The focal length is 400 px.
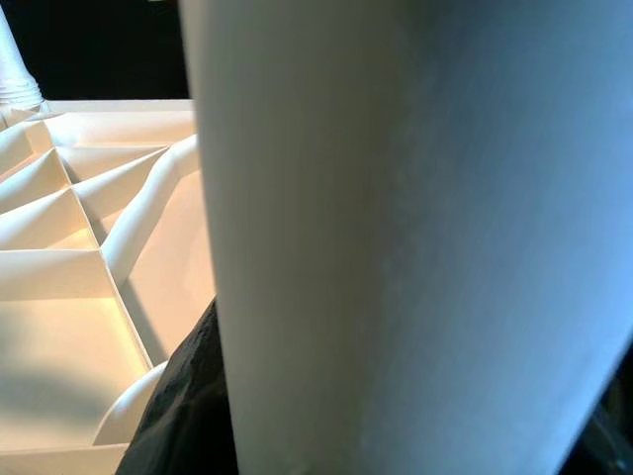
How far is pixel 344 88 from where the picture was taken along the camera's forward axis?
4.3cm

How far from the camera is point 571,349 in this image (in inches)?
2.17

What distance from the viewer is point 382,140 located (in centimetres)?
4.3

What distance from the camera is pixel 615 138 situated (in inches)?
1.74

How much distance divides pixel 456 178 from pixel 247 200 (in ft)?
0.09

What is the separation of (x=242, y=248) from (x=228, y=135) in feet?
0.05

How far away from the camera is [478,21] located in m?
0.04

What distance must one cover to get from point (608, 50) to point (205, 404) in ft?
0.22

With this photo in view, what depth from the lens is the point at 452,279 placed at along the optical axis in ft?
0.16

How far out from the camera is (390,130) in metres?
0.04

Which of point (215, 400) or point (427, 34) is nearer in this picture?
point (427, 34)

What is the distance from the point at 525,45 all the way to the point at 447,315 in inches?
1.24

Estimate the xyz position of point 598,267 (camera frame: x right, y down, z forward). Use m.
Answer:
(0.036, 0.004, 0.051)

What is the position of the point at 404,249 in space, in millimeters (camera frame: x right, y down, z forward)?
(11, 2, 48)

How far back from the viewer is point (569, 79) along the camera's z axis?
0.04m

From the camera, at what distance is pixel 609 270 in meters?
0.05

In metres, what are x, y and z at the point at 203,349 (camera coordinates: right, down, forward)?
(-0.019, 0.019, 0.066)
